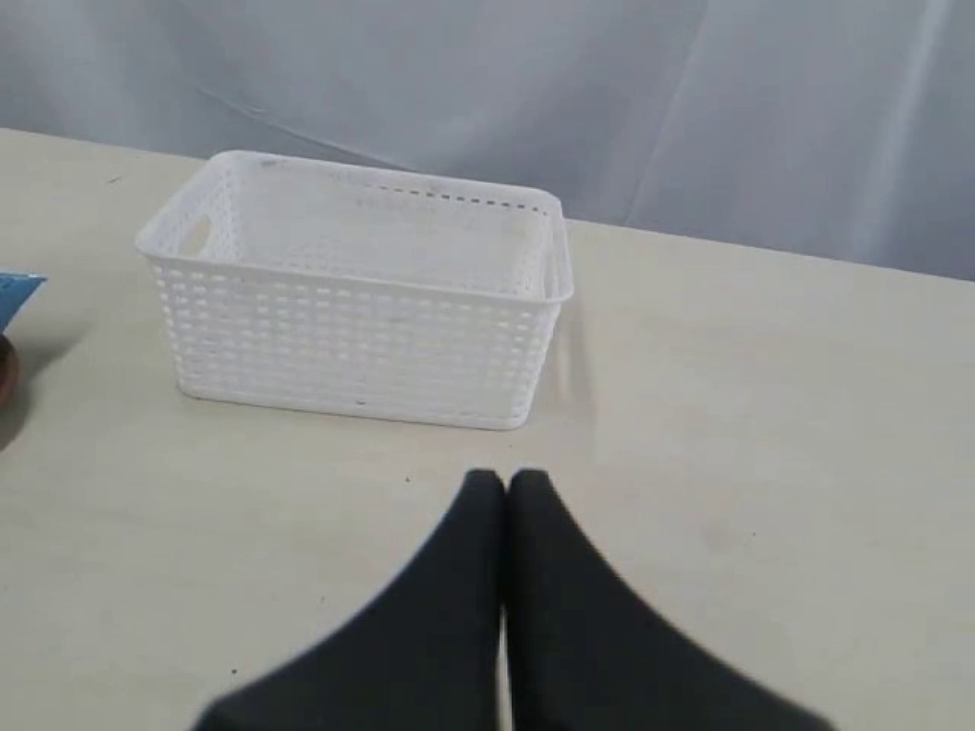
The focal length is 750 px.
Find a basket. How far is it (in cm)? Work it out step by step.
Location: (329, 288)
Edge pixels: (152, 266), (556, 316)
Apparent size = √((556 − 152)² + (316 − 266)²) = 407 px
Real size ≈ 19.4 cm
Depth = focal length × real size ÷ apparent size = 750 × 19.4 ÷ 407 = 35.7 cm
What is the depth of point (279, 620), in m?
0.306
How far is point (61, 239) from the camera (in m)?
0.536
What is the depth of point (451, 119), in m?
1.004
